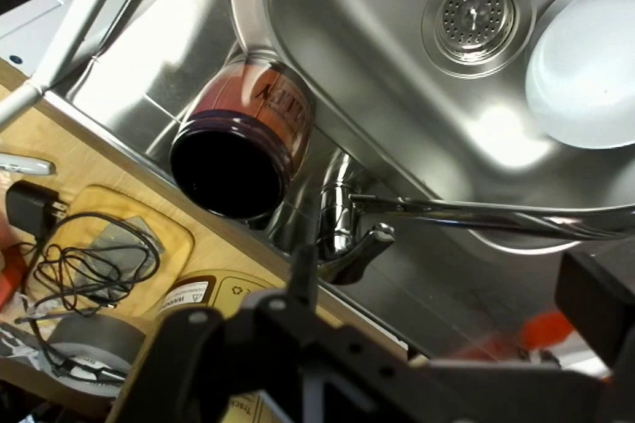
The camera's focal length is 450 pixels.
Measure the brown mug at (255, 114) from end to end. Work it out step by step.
Real size ≈ 13.4 cm
Endpoints: (208, 211), (281, 63)
Apparent size = sqrt((281 - 208)^2 + (211 - 63)^2) = 165 px
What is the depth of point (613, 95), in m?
0.49
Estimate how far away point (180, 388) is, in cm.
8.6
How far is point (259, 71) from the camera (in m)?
0.35
